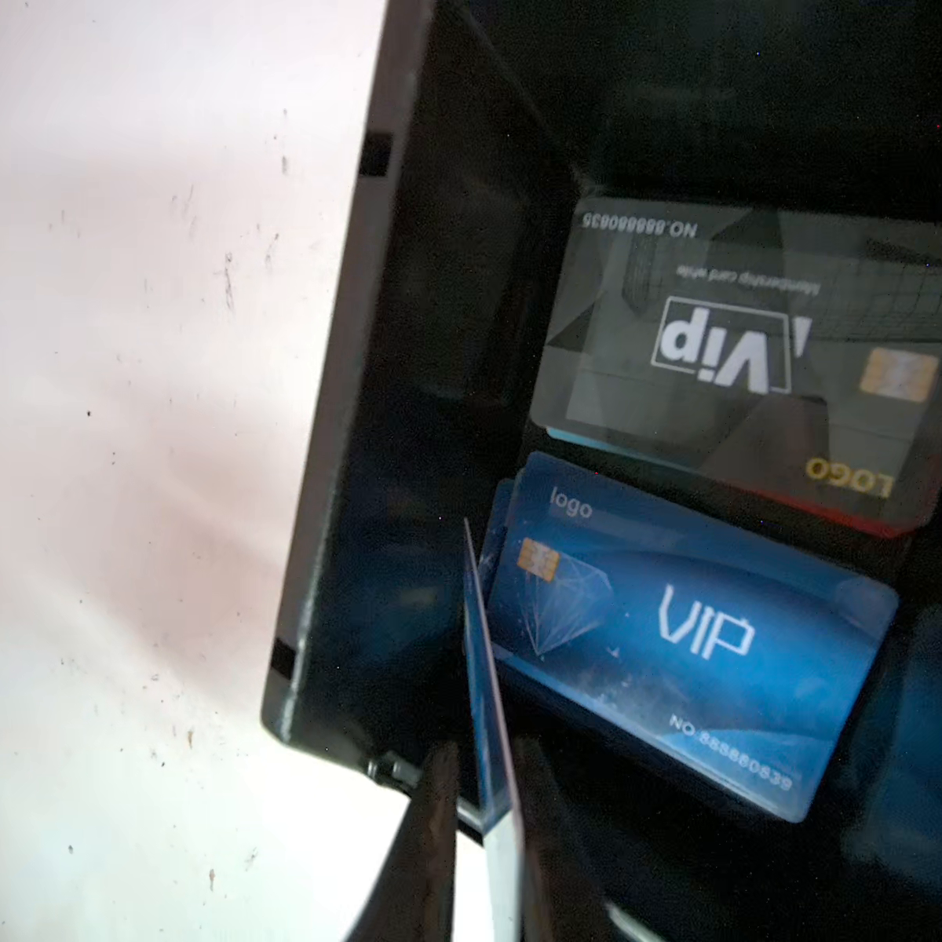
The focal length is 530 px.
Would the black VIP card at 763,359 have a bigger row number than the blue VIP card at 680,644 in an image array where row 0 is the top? no
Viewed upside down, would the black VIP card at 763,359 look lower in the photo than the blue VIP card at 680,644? yes
